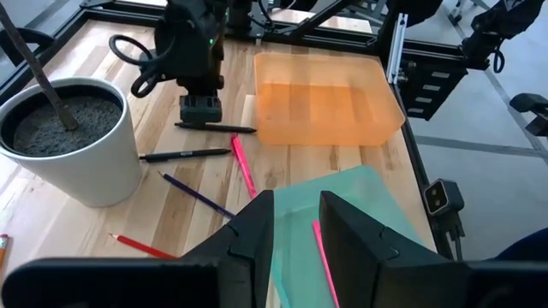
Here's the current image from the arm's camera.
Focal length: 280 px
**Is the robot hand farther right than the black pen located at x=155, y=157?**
Yes

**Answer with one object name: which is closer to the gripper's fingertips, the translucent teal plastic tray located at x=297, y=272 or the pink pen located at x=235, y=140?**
The translucent teal plastic tray

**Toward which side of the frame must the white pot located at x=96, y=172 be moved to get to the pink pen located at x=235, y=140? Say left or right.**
Right

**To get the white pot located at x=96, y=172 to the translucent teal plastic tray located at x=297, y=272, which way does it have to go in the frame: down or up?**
Down

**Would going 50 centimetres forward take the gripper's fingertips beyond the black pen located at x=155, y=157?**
Yes

